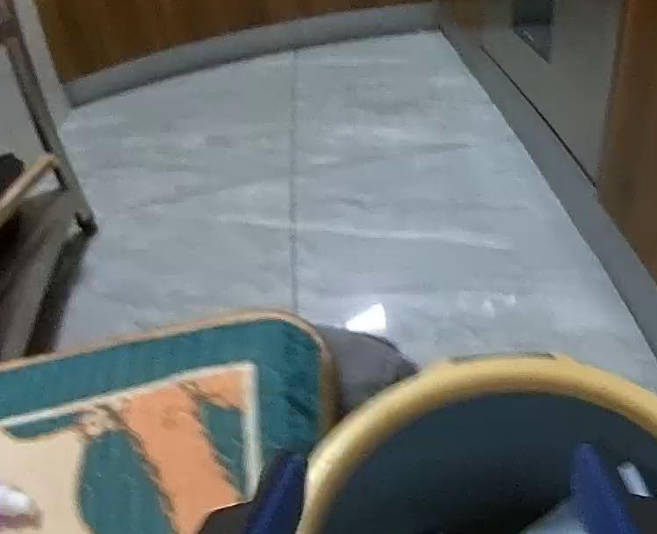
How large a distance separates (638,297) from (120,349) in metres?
0.59

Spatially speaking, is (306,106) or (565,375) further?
(306,106)

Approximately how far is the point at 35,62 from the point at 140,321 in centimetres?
113.6

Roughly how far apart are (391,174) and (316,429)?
2.202 ft

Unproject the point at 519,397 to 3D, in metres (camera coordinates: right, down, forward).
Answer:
(0.115, 0.079, 0.306)

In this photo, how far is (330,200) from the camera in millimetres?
935

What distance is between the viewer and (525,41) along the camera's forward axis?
843 mm

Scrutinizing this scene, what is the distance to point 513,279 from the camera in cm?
72.5

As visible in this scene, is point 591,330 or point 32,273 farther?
point 32,273

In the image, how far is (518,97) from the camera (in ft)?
3.10

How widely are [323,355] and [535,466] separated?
182mm

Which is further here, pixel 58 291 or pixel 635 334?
pixel 58 291

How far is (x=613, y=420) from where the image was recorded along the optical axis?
0.926ft

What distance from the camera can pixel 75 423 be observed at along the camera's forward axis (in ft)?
1.24

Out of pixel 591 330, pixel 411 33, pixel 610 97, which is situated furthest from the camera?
pixel 411 33

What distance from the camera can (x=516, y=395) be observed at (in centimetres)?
30.6

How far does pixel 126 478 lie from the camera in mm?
335

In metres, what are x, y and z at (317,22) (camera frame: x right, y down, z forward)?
(-0.062, -0.739, 1.528)

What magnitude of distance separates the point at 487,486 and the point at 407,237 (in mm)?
510

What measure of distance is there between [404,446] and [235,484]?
108mm

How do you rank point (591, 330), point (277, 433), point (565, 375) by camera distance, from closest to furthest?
1. point (565, 375)
2. point (277, 433)
3. point (591, 330)

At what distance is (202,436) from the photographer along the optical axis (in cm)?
34.3

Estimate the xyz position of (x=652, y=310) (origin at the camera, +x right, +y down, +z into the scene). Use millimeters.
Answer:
(390, 48, 571)
